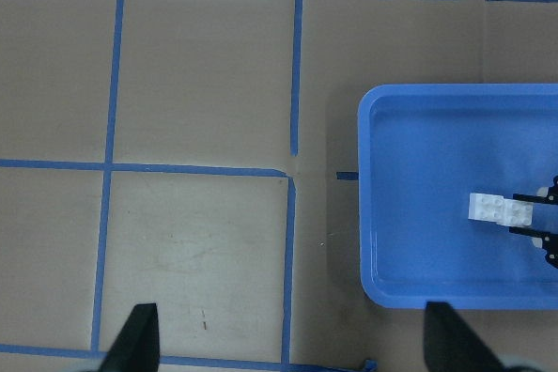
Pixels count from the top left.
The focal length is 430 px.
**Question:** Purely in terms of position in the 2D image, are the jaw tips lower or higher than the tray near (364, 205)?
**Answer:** Lower

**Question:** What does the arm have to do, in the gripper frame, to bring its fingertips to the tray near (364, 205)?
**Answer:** Right by 112 mm; down by 44 mm; forward by 352 mm

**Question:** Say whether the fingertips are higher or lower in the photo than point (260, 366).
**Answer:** Higher

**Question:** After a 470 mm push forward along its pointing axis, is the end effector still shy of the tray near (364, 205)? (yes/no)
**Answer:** No

